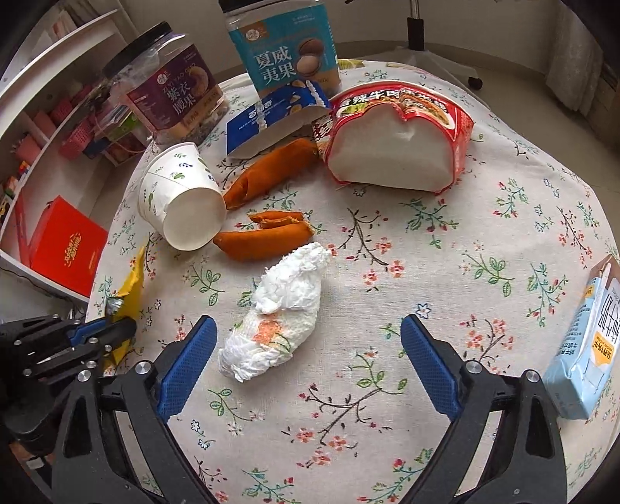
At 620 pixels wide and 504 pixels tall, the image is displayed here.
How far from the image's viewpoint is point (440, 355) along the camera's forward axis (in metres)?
0.075

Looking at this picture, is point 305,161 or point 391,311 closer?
point 391,311

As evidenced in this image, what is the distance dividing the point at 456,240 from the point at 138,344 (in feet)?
0.868

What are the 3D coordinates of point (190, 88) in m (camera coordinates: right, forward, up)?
(-0.138, 0.200, 0.189)

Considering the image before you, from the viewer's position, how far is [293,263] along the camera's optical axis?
5.08 inches

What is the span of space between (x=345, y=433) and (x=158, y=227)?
7.12 inches

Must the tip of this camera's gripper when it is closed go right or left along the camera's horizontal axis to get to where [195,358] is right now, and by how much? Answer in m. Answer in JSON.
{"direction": "left", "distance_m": 0.050}

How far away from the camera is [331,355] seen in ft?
0.424

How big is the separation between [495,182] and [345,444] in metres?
0.221

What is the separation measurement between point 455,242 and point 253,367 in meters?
0.145

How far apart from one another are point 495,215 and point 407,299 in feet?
0.324

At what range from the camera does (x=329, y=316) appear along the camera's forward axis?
13.9cm

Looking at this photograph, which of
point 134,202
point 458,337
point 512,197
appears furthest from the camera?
point 134,202

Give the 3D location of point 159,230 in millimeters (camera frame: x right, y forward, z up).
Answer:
(-109, 148, 17)

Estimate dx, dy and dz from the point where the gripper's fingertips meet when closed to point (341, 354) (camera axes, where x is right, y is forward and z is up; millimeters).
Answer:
(17, -1, -22)

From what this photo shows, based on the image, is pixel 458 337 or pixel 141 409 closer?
pixel 141 409

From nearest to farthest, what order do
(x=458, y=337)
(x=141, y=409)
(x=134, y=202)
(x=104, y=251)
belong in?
(x=141, y=409) → (x=458, y=337) → (x=104, y=251) → (x=134, y=202)

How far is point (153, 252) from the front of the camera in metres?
0.196

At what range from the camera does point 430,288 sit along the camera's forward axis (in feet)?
0.432

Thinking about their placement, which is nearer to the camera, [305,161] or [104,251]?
[305,161]

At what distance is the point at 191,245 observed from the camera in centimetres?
16.7

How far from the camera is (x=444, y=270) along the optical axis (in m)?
0.134

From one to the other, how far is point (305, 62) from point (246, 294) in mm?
220

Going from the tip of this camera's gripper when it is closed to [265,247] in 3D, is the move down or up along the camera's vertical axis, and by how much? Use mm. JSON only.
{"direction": "up", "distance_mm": 40}

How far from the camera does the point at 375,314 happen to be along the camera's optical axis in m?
0.134

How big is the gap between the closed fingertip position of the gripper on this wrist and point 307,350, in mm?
21

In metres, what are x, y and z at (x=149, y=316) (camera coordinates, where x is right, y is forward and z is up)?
(-0.139, 0.168, -0.054)
